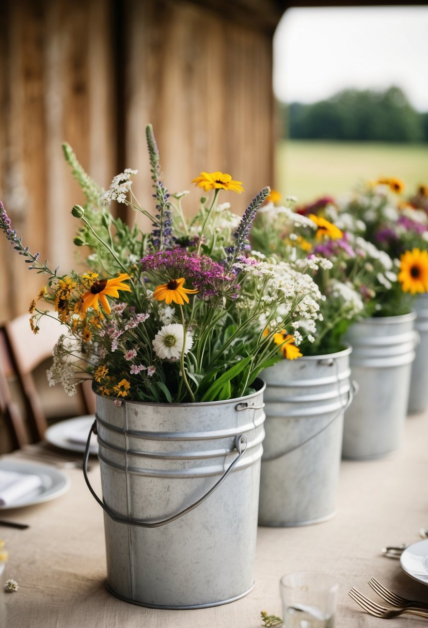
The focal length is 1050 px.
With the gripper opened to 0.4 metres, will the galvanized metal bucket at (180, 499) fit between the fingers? yes
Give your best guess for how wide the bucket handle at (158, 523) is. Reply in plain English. My estimate is 0.18 metres.
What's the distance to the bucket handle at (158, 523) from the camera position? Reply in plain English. It's roughly 1.20 metres from the lens.
